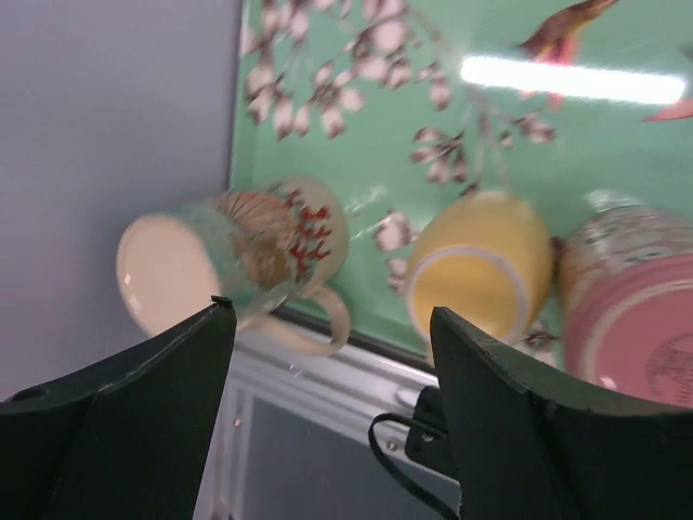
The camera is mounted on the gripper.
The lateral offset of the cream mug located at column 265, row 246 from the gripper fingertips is 41 millimetres left.
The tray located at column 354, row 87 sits 201 millimetres from the gripper's fingertips.
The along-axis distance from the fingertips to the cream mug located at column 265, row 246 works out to 79 millimetres.
